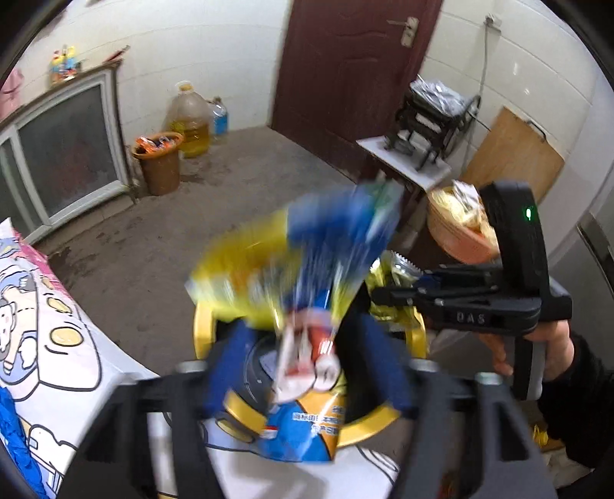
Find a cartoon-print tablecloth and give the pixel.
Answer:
(42,345)

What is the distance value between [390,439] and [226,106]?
211.0 cm

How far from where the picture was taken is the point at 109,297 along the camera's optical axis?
645 mm

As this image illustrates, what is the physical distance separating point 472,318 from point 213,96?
71.64 inches

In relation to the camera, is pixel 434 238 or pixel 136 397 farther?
pixel 434 238

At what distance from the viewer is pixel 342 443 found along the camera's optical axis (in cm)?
16.6

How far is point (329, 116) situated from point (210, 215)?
3.202 feet

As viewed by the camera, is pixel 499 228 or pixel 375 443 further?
pixel 375 443

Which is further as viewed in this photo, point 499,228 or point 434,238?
point 434,238

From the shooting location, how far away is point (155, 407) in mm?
61

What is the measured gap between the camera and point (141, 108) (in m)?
0.963

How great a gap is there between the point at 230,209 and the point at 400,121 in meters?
0.818

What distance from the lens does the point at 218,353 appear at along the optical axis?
0.088m

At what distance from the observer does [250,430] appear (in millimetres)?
163

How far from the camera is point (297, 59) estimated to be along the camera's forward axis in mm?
1192

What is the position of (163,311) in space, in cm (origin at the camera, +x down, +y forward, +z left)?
(17.1, 67.8, 48.7)

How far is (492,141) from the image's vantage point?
650 millimetres

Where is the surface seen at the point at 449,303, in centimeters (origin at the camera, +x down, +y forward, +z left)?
(2.8, 13.4, -9.4)
